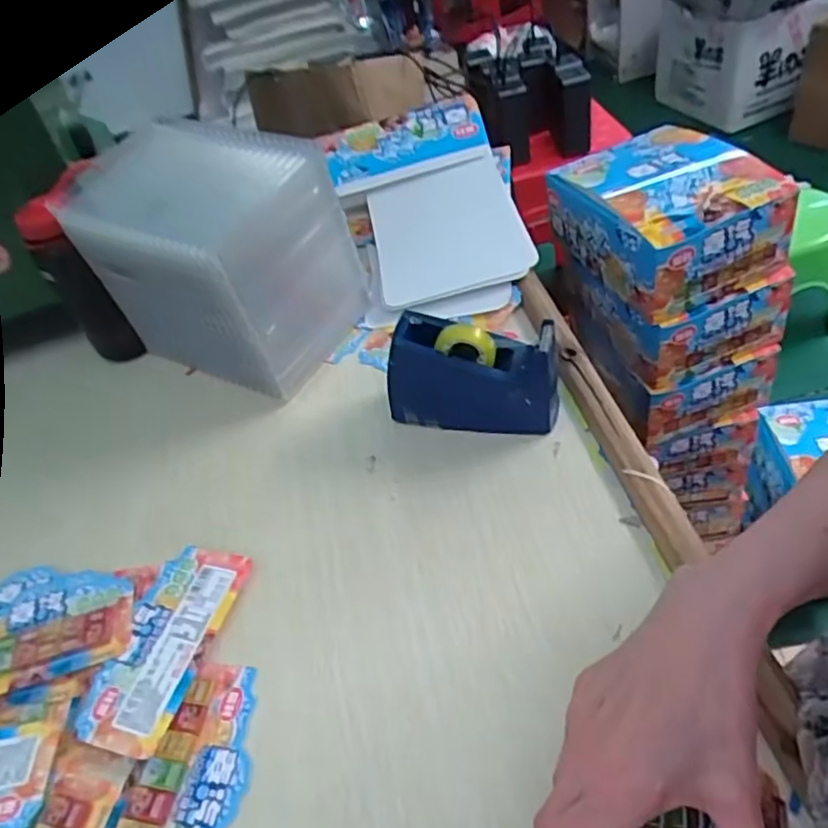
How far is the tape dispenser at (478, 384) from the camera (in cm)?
55.0
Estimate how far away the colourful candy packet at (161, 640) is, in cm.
47.1
